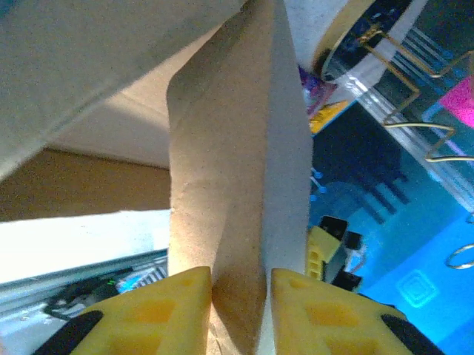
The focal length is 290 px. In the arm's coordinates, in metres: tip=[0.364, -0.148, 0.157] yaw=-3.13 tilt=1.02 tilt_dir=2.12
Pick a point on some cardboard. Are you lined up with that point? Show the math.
Cardboard: at (241, 146)
Where the gripper would land if it went straight down: (240, 282)
Error right in the picture ≈ 0.029 m
Error up in the picture ≈ 0.004 m
Picture right, in the arm's axes = (cos(yaw), sin(yaw)) = (cos(-3.13), sin(-3.13)) = (-1.000, -0.012)
Picture up, in the arm's axes = (-sin(yaw), cos(yaw)) = (0.012, -1.000)
Move = error right * picture right + error up * picture up = 0.029 * (-1.000, -0.012) + 0.004 * (0.012, -1.000) = (-0.029, -0.004) m
Target = tip + move = (0.364, -0.148) + (-0.029, -0.004) = (0.335, -0.152) m
Distance to move = sqrt((-0.029)^2 + (-0.004)^2) = 0.029 m
Lined up (within 0.02 m)? 0.029 >= 0.02, so no
